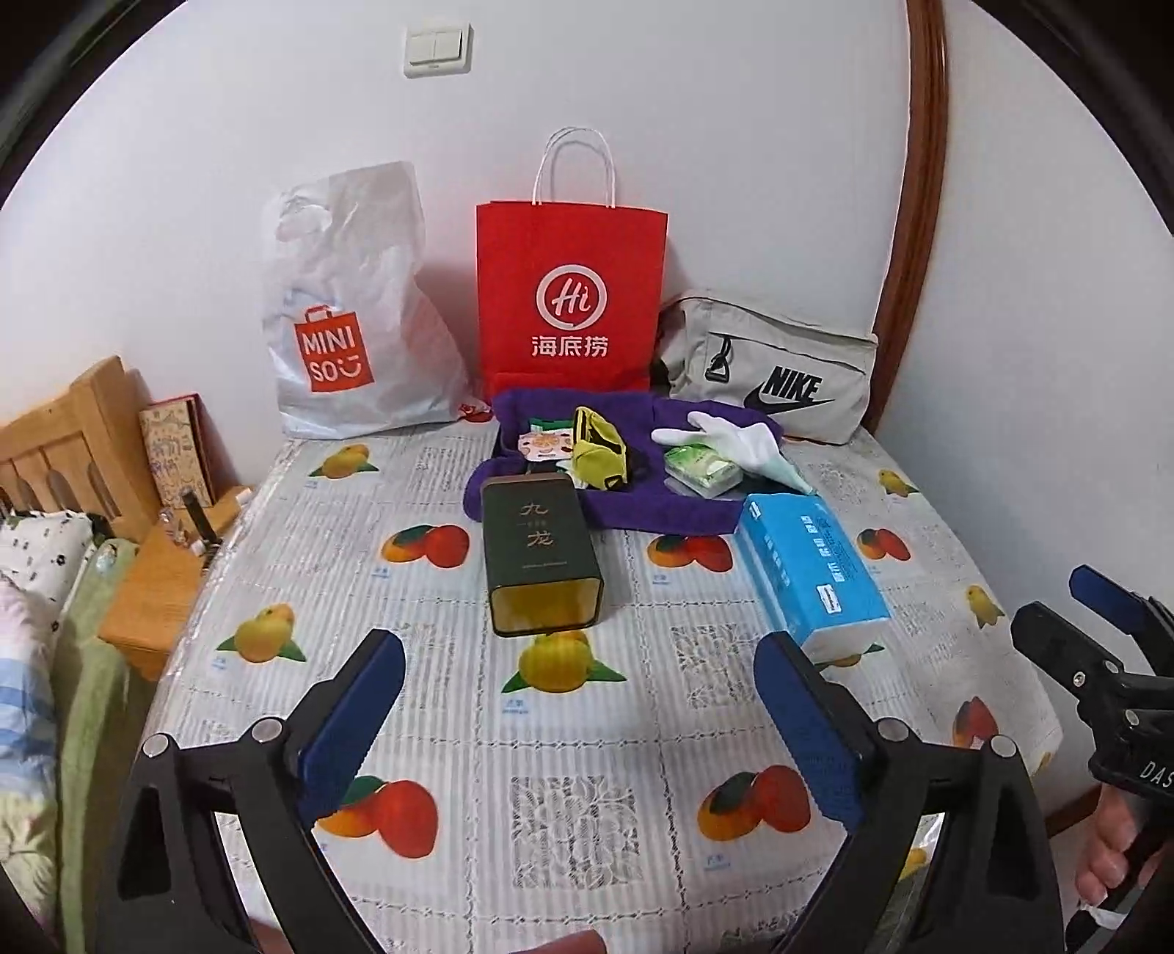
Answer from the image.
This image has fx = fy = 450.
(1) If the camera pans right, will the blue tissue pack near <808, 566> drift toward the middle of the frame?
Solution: yes
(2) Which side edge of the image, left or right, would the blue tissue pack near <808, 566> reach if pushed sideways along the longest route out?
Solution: left
